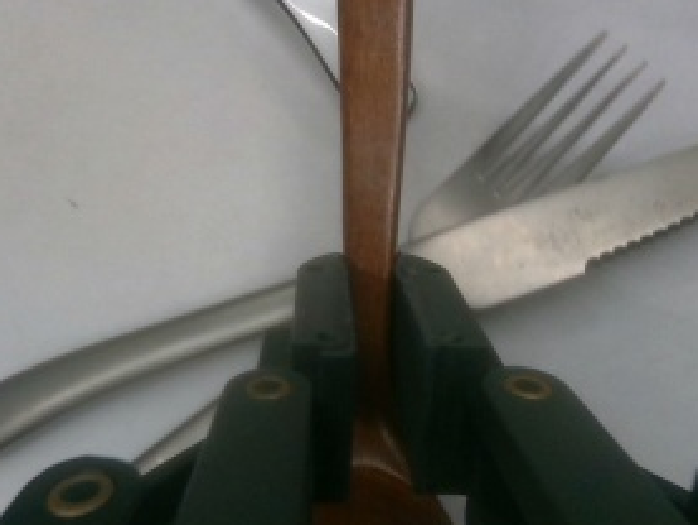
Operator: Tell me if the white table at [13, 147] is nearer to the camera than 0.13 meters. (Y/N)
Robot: N
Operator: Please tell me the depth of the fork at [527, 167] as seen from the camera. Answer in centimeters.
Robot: Roughly 14.2 centimeters from the viewpoint.
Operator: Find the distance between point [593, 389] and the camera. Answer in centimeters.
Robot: Roughly 12.7 centimeters from the viewpoint.
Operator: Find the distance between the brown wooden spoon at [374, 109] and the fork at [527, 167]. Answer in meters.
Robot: Close to 0.070 meters.
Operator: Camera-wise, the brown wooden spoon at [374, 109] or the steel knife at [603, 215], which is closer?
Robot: The brown wooden spoon is closer to the camera.
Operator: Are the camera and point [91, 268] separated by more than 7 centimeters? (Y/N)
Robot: Y
